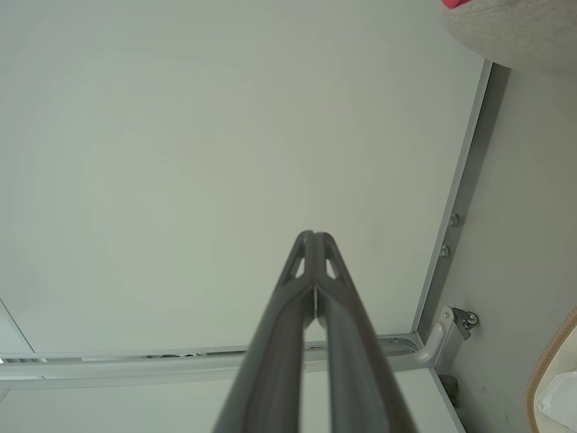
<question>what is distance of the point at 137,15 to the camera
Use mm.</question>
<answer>502 millimetres</answer>
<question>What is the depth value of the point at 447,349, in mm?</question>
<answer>838 millimetres</answer>
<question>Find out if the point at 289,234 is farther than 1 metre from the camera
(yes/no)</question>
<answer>no</answer>
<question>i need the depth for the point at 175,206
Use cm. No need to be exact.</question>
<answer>67 centimetres</answer>
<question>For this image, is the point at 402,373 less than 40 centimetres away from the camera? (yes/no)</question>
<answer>no</answer>
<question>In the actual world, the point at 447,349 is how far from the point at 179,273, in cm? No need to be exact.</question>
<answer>79 centimetres</answer>
